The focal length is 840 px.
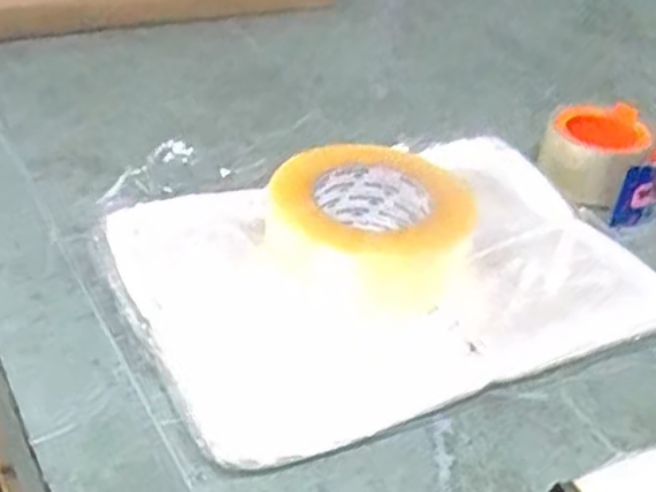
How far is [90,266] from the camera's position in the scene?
1.857 ft

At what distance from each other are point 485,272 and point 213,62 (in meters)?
0.43

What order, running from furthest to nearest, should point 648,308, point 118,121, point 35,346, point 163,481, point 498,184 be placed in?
1. point 118,121
2. point 498,184
3. point 648,308
4. point 35,346
5. point 163,481

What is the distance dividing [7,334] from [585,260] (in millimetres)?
392

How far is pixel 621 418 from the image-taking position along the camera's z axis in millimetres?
507

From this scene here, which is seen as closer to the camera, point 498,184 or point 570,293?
point 570,293

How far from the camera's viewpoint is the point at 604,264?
0.59 m

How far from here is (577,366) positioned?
20.76 inches

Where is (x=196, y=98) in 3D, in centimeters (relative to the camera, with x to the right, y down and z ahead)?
(-12.6, -14.2, 80.5)

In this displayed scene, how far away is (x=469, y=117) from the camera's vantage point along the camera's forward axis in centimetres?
82.9

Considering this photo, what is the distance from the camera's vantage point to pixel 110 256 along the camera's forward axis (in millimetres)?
568

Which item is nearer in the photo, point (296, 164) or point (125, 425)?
point (125, 425)

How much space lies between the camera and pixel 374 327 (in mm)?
529

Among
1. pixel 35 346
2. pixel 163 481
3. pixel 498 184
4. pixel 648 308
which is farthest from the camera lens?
pixel 498 184

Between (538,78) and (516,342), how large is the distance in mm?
489

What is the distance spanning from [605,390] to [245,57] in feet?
1.77

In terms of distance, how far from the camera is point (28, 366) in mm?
495

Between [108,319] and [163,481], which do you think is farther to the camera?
[108,319]

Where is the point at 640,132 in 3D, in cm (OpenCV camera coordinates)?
(27.5, -10.0, 73.4)

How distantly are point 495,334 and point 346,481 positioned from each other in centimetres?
14.7

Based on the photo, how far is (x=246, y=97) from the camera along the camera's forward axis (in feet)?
2.69

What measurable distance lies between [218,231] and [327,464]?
19.5 centimetres

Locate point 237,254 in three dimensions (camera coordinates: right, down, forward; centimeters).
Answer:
(-6.2, 0.6, 57.1)
